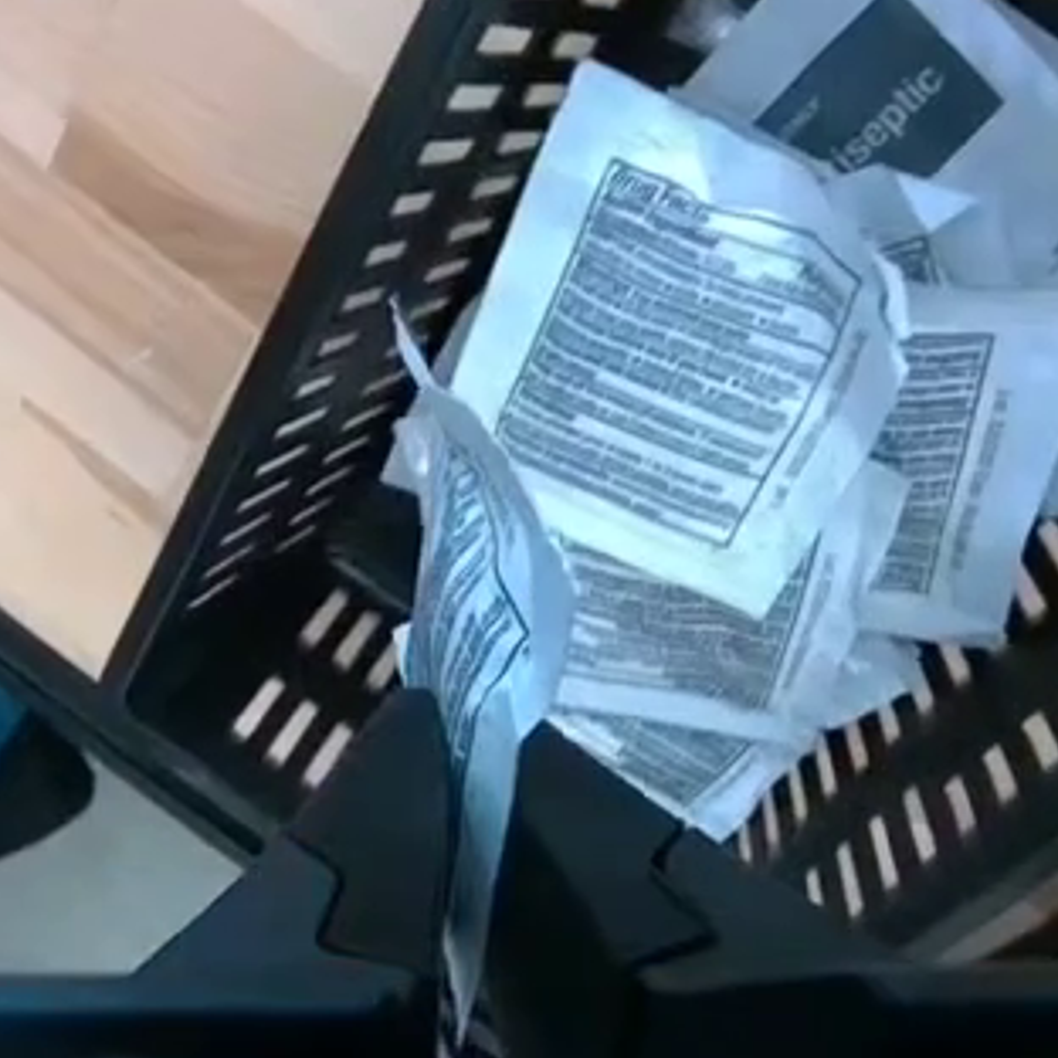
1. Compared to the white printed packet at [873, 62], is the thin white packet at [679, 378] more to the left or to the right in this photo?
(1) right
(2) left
(2)
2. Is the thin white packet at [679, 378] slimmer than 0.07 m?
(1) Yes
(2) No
(1)
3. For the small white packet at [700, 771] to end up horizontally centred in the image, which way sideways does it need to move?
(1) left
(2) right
(1)
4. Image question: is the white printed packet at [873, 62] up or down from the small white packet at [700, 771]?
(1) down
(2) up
(2)
